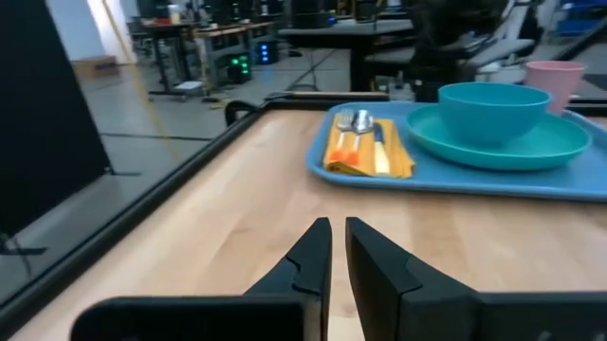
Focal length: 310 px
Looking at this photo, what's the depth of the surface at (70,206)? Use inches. 79.7
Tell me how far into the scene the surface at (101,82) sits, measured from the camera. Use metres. 5.040
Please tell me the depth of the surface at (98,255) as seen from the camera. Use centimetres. 30.7
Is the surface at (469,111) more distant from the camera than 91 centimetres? no
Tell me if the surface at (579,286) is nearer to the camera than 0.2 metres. no
